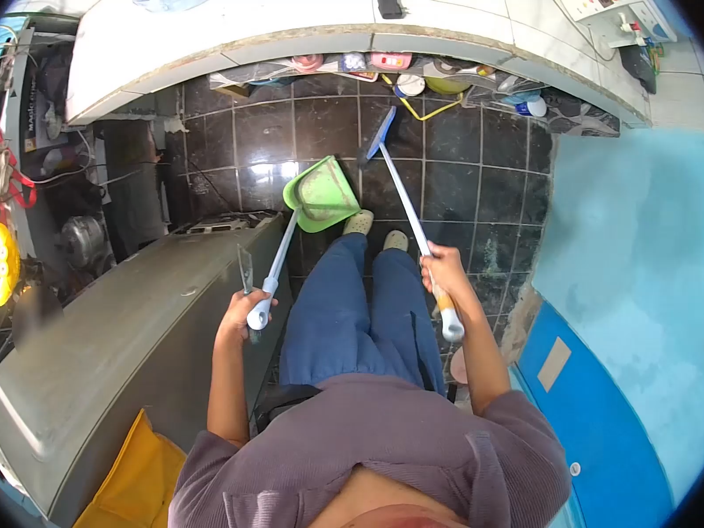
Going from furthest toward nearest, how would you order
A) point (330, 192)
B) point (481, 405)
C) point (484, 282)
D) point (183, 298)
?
point (484, 282) → point (330, 192) → point (183, 298) → point (481, 405)

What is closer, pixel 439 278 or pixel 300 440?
pixel 300 440

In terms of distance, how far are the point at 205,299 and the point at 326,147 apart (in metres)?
0.889

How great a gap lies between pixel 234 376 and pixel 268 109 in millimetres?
1146

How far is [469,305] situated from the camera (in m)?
0.430

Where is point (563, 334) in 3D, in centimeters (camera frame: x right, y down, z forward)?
(120.7, 40.4, 115.9)

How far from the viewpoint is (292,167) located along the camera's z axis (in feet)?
9.542

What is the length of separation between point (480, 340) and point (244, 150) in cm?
124.1

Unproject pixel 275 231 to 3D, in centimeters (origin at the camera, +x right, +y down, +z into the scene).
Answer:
(-30.3, -12.7, 104.2)

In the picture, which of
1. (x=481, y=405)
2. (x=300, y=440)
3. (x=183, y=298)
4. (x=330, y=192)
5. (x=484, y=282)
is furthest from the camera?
(x=484, y=282)

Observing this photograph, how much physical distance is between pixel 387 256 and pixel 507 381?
2.974 ft

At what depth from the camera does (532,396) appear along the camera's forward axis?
132.8 cm

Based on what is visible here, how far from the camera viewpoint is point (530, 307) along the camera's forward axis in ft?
4.812

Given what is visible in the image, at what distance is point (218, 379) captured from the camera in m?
0.391

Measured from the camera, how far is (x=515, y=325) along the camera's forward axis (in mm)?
1566

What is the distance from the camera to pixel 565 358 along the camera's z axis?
1116mm

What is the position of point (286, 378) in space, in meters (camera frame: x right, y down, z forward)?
(-0.130, 0.232, 0.501)

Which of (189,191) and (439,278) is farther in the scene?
(189,191)

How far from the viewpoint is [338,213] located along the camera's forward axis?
48.53 inches

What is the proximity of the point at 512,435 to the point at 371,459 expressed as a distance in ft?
0.463

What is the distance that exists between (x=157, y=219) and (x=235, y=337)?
110.7 cm

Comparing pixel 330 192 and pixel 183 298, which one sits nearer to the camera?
pixel 183 298

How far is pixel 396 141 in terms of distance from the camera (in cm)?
114.1
